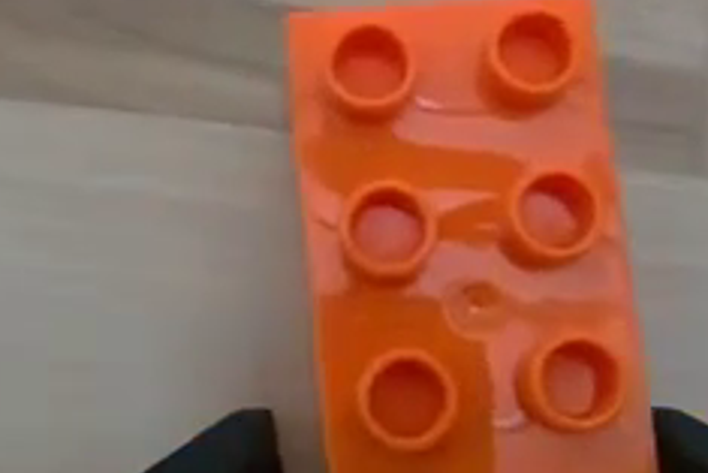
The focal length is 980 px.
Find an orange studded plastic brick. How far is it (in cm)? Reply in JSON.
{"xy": [483, 320], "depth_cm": 9.4}
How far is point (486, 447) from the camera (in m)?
0.092
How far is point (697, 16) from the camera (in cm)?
12.4
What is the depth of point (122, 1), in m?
0.112
